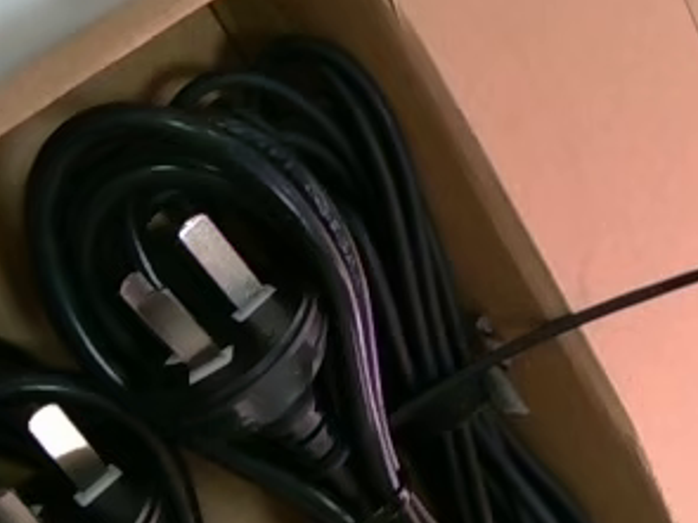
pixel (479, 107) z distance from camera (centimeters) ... 21.0
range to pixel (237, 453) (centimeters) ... 18.7
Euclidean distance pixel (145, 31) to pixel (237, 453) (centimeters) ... 8.2
